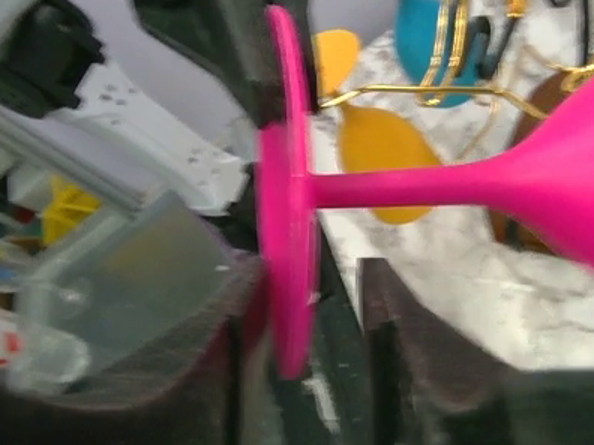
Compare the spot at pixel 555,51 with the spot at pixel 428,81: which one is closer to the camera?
spot at pixel 428,81
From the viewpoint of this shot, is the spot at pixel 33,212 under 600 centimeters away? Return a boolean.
True
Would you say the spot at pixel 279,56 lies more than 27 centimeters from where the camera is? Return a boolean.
False
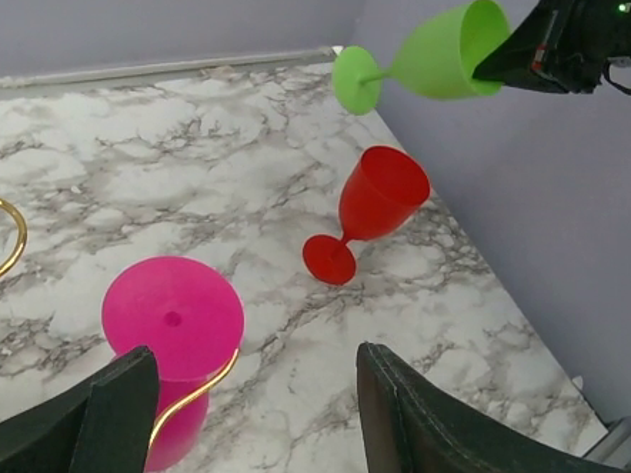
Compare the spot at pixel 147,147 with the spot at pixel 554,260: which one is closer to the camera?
spot at pixel 147,147
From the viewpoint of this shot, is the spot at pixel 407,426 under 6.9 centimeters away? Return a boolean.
False
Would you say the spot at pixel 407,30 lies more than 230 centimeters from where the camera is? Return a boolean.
False
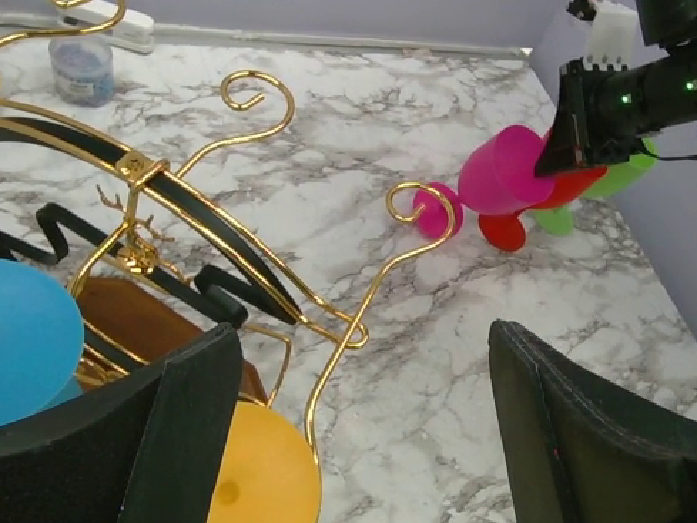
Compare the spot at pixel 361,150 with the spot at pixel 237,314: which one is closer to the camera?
spot at pixel 237,314
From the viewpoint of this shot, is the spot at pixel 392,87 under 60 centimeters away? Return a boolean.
False
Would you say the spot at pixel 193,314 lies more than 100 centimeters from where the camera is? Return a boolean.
False
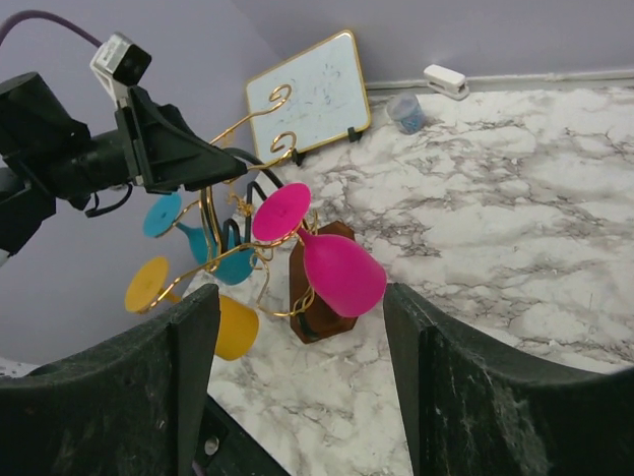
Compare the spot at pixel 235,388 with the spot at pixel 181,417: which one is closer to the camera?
spot at pixel 181,417
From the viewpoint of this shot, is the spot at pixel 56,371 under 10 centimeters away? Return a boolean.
True
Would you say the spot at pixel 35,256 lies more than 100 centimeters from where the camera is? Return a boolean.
False
